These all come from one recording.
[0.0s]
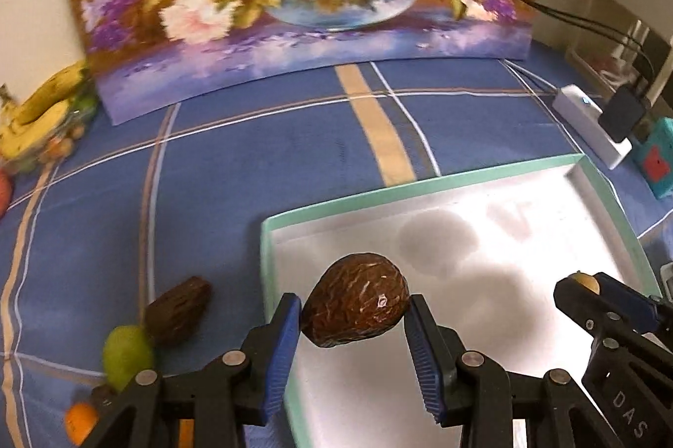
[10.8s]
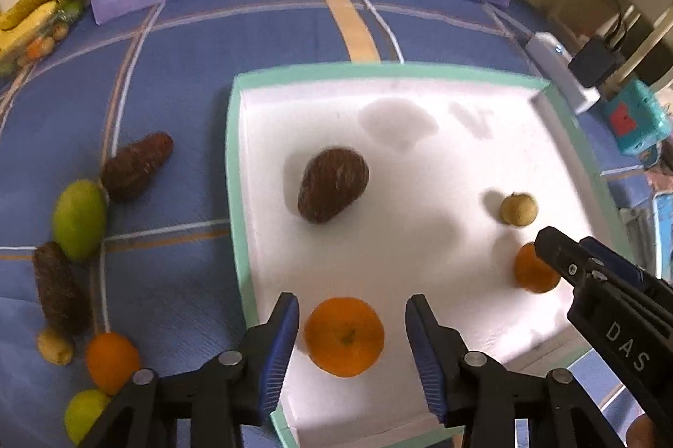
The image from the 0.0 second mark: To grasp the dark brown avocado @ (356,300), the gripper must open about 0.04 m.
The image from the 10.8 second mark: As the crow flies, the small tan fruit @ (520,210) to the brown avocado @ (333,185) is 0.12 m.
